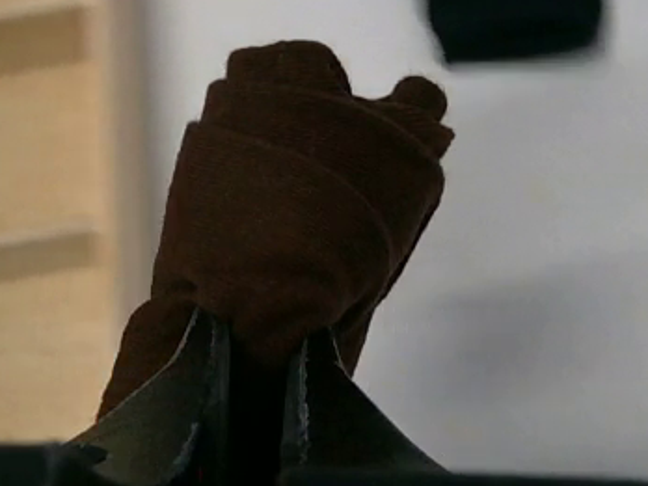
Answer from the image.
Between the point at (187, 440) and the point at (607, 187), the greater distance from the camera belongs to the point at (607, 187).
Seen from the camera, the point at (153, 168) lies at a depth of 34.4 centimeters.
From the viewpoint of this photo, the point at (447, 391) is 30.1 centimeters away.
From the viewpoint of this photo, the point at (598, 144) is 32.9 centimeters away.
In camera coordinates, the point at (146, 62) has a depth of 36.3 centimeters.
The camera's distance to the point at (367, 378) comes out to 30.6 centimeters.
